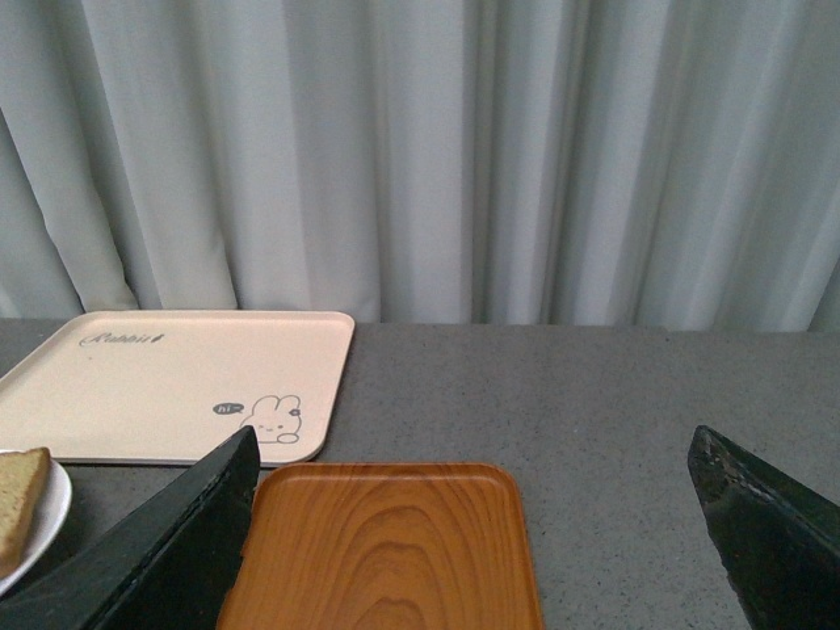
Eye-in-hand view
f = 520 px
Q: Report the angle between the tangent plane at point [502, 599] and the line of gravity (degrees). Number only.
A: 89
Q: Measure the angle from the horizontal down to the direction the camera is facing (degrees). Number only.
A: 29
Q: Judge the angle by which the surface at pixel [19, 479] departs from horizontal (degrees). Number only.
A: 13
